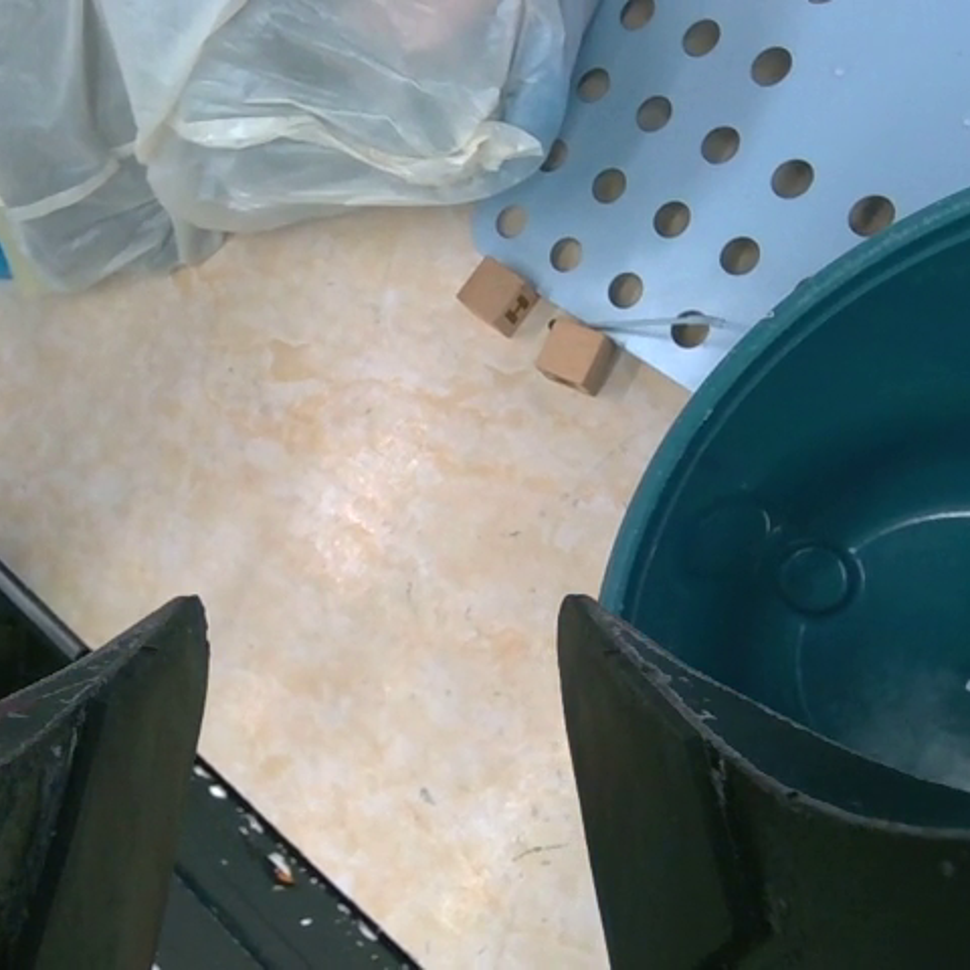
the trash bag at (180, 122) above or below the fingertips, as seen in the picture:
above
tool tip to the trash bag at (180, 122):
37 centimetres
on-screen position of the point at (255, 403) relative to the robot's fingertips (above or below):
above
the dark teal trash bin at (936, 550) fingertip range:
36 centimetres
